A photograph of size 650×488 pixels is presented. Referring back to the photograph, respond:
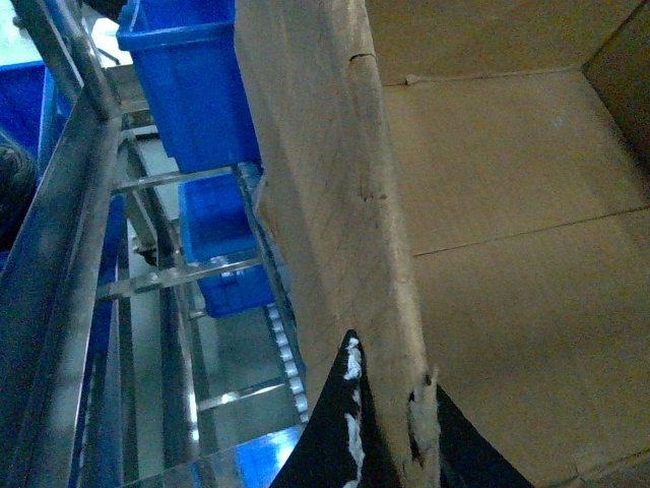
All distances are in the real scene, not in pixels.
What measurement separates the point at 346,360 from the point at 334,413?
0.011 metres

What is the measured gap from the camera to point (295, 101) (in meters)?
0.128

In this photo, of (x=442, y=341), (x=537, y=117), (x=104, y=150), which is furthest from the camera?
(x=104, y=150)

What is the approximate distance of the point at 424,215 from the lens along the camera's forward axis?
0.976ft

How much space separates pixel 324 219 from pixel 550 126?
31.4 cm

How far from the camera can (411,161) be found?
31.4 centimetres

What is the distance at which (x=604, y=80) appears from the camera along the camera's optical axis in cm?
35.8

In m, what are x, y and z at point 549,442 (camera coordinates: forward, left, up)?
(0.241, -0.126, -0.111)

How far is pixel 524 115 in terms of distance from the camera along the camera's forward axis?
0.348 metres

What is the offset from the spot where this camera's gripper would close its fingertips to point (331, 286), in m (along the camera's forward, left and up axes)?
(0.018, 0.010, 0.013)

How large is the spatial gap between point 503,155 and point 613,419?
20.0 centimetres

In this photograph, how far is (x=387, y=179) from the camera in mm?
78

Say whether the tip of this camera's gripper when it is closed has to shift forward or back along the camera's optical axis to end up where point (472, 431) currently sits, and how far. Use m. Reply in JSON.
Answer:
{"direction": "back", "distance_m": 0.034}

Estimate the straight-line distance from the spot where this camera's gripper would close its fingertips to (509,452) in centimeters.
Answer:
18.6

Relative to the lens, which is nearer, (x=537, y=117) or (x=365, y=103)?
(x=365, y=103)

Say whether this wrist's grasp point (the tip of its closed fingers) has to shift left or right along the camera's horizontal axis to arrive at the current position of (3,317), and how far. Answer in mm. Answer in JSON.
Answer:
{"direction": "left", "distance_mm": 282}

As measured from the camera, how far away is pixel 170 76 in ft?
1.496

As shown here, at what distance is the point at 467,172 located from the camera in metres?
0.318

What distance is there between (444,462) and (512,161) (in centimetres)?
31.2

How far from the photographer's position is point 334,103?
9.5cm

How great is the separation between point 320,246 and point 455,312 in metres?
0.173

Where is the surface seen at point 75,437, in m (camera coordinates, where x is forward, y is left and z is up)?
(0.318, 0.203, -0.143)

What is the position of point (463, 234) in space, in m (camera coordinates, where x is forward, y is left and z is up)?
(0.295, -0.092, 0.014)

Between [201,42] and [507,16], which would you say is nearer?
[507,16]

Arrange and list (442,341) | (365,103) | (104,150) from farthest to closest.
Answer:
(104,150), (442,341), (365,103)

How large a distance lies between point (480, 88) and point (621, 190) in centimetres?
14.1
